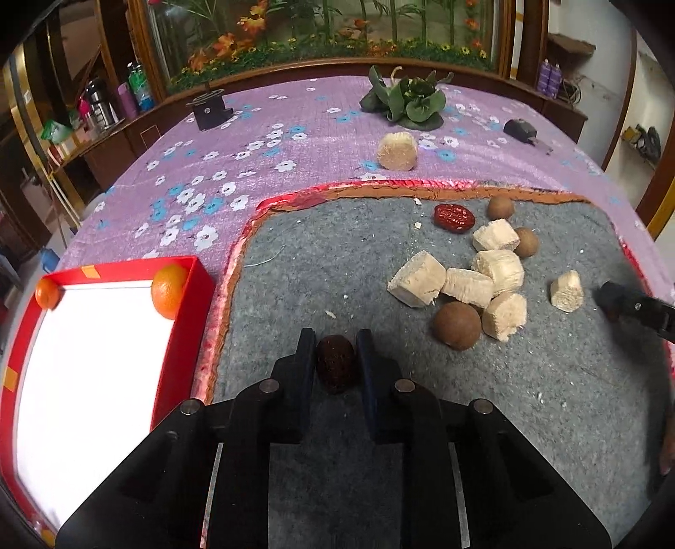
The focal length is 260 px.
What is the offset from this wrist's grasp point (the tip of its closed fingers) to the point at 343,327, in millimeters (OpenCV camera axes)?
(5, -8, 6)

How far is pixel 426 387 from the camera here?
0.373ft

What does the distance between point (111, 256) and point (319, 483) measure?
273 millimetres

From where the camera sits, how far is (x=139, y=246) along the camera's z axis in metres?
0.199

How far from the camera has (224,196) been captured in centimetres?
22.6

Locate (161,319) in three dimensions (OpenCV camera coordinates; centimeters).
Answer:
(-11.6, 2.9, 14.6)

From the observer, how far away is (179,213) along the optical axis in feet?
0.723

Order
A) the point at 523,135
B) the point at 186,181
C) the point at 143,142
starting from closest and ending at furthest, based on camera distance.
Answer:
the point at 186,181
the point at 523,135
the point at 143,142

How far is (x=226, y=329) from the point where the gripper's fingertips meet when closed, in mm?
61

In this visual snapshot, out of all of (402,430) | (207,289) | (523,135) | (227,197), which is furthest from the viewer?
(523,135)

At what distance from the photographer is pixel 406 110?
0.960 feet

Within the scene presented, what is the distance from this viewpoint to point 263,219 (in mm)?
187

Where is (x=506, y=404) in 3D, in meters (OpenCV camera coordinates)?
(0.089, 0.066, 0.101)

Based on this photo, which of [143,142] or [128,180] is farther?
[143,142]

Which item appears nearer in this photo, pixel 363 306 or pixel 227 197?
pixel 363 306

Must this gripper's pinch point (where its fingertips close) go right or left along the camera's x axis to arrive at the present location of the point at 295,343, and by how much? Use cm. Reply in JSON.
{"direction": "left", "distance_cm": 2.0}

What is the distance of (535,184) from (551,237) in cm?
9.2

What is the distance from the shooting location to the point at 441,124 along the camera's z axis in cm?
30.6

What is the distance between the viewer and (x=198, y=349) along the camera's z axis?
0.424ft

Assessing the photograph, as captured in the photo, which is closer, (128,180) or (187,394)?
(187,394)

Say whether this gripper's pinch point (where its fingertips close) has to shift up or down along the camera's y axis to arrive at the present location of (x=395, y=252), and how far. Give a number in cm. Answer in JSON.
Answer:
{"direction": "up", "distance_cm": 5.0}

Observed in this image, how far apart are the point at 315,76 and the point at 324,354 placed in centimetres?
126.1

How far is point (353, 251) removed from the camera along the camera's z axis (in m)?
0.165

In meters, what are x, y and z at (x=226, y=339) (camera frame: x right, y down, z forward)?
(-0.060, 0.035, 0.133)

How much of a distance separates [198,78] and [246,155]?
46.97 inches

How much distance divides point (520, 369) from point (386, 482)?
0.305ft

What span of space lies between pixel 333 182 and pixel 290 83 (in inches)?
19.29
